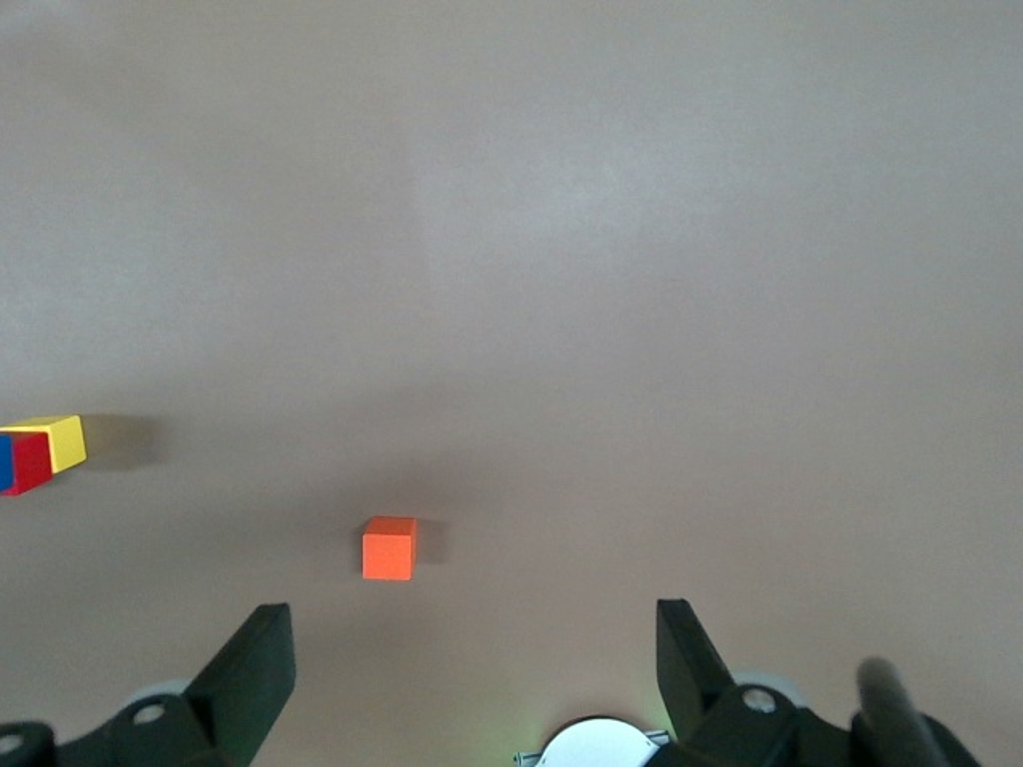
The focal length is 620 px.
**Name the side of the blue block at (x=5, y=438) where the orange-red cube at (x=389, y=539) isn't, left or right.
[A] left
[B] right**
A

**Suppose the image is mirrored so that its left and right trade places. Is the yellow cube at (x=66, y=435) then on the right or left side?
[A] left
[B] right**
B

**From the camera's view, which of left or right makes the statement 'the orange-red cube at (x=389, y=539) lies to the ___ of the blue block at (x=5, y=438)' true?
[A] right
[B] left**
A

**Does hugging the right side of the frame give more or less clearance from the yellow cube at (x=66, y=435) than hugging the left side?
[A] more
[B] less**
A

